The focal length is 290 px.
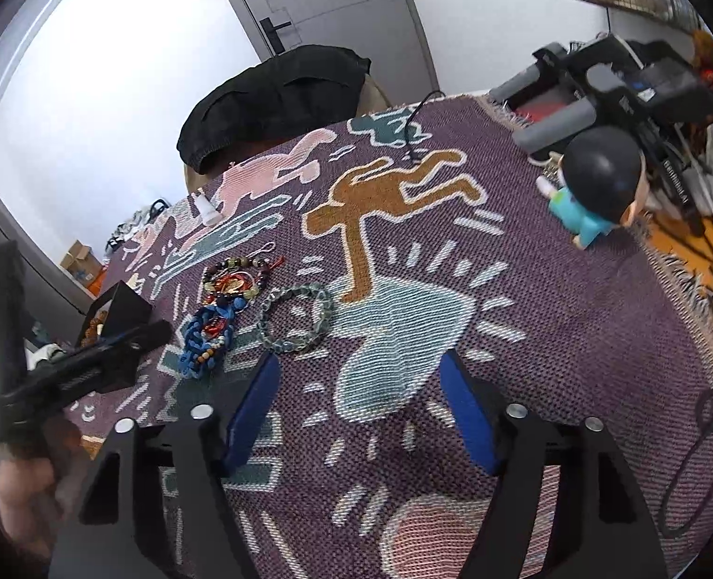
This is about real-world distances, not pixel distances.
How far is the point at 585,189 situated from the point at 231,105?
0.67 meters

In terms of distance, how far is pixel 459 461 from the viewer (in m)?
0.12

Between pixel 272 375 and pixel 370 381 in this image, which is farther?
pixel 370 381

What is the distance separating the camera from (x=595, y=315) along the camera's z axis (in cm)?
13.6

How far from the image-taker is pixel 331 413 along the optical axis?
0.542 ft

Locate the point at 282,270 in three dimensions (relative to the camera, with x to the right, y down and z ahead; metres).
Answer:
(-0.068, -0.017, 0.259)

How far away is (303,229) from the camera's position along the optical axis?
11.19 inches

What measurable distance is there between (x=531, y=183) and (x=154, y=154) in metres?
1.99

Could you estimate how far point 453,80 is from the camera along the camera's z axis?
1.15m

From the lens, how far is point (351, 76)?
49.3 cm

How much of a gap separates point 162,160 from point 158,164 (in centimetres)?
4.2

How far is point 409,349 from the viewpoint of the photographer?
174 mm

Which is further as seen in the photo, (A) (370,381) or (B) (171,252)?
(B) (171,252)

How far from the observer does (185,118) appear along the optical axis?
4.121 feet

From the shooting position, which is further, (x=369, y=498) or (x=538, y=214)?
(x=538, y=214)

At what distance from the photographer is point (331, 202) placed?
0.30 m

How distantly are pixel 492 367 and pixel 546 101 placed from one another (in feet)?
1.17

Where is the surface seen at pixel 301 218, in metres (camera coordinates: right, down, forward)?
(-0.058, -0.074, 0.294)

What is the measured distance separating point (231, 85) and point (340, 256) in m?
0.60

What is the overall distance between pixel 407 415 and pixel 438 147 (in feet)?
0.94

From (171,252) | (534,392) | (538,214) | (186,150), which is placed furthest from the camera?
(186,150)

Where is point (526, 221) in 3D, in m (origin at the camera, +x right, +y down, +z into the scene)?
(0.136, -0.053, 0.198)

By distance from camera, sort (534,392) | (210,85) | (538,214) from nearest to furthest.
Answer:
(534,392) < (538,214) < (210,85)
